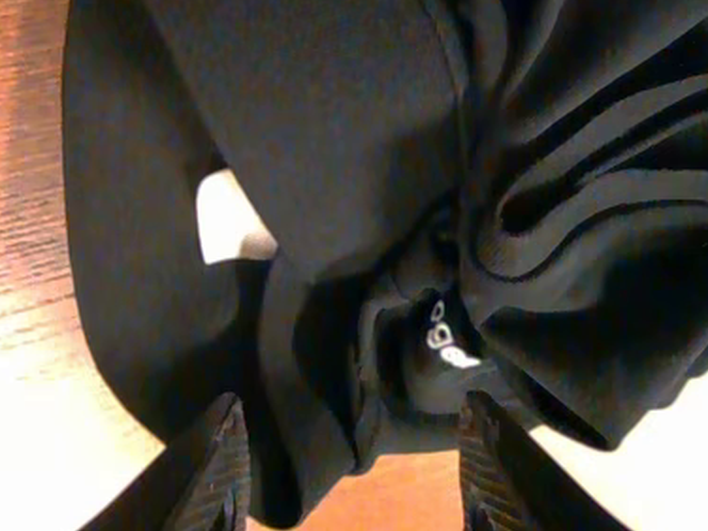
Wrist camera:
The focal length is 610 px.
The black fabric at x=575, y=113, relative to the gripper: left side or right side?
Confirmed: right.
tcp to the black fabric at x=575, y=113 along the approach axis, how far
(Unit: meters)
About 0.082 meters.
